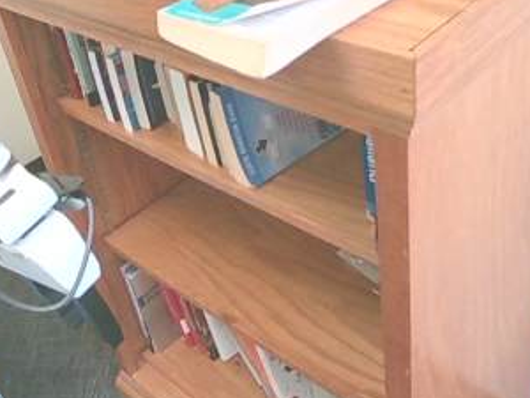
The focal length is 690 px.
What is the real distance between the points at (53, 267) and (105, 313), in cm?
11.1
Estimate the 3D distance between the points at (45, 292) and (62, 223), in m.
0.170
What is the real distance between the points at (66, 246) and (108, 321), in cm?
12.4
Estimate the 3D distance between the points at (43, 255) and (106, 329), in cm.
13.9
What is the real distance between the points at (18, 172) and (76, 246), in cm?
9.6
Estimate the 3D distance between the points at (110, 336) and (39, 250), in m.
0.154
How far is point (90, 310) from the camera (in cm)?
70.0
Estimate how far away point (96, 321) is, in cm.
70.7
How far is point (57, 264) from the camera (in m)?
0.631
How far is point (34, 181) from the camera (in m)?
0.655
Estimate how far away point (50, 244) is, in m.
0.630
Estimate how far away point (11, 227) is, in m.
0.616
